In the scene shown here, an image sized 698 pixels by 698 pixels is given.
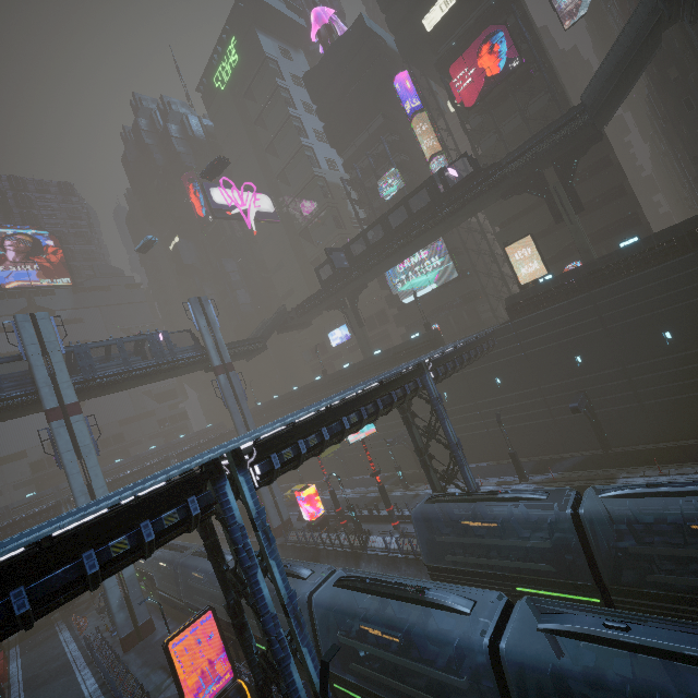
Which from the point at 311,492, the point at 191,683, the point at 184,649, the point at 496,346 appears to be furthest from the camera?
the point at 311,492

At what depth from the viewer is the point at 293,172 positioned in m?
64.6

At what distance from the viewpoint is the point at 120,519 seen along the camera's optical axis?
9367 mm

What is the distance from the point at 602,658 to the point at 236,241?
83.7 meters

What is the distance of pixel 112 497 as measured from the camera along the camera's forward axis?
10219 millimetres

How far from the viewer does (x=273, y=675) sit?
11594 millimetres

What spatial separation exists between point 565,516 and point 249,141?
257ft

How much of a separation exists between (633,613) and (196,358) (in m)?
37.6

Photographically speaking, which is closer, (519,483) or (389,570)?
(389,570)

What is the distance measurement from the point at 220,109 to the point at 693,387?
89282 millimetres

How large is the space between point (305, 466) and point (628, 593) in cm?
4568

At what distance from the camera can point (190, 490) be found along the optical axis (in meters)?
10.9

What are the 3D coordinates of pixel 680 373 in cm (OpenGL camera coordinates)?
(2247, -167, -2369)

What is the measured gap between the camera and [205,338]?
124 feet

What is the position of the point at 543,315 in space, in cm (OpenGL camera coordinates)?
(1581, 270, -2834)

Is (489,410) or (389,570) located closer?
(389,570)

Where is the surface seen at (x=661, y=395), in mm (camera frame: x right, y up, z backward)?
(21977, -3260, -24547)

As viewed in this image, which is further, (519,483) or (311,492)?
(311,492)

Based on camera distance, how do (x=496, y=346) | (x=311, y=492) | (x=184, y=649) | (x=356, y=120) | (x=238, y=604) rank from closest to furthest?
1. (x=238, y=604)
2. (x=184, y=649)
3. (x=496, y=346)
4. (x=311, y=492)
5. (x=356, y=120)

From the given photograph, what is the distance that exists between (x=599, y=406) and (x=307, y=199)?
55.7 meters

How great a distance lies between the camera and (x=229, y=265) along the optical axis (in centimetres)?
7925

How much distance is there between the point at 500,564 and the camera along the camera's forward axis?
1587 centimetres

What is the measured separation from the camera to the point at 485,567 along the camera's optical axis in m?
17.6
